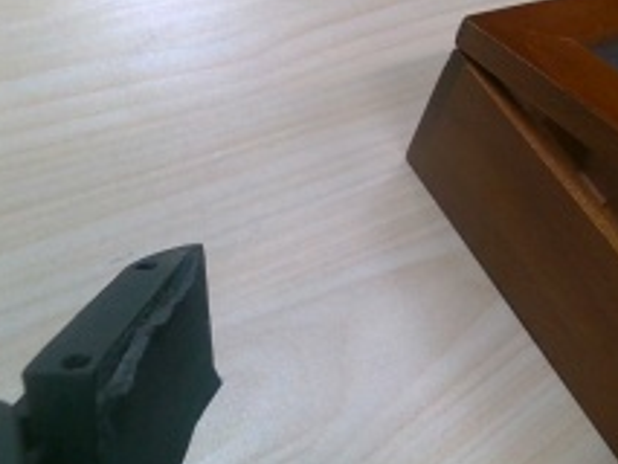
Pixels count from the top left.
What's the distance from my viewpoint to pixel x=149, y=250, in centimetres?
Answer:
Maybe 19.1 cm.
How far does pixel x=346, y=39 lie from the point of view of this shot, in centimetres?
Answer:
It's about 25.6 cm away.
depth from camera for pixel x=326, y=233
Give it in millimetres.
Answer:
It's roughly 204 mm from the lens.
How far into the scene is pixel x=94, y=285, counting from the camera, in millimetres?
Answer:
Maybe 182 mm.
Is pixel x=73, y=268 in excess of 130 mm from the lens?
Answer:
Yes
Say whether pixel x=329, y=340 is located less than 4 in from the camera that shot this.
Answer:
No
